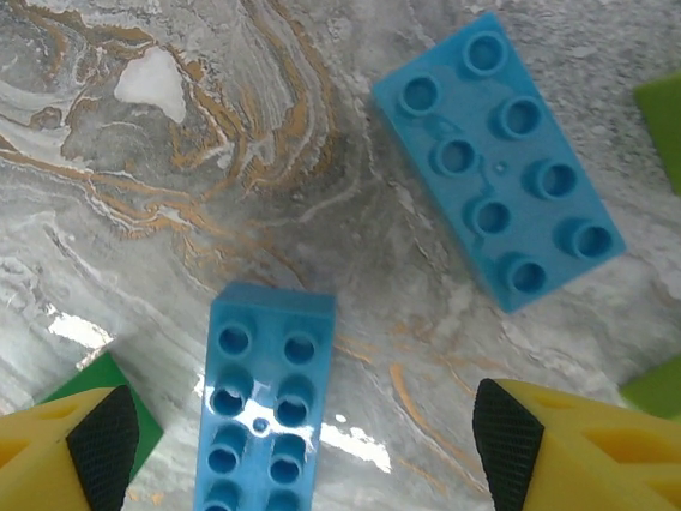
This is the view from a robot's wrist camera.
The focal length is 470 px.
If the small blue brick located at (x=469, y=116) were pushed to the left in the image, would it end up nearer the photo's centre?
yes

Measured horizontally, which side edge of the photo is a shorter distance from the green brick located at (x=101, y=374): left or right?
left

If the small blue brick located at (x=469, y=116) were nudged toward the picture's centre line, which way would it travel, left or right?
left

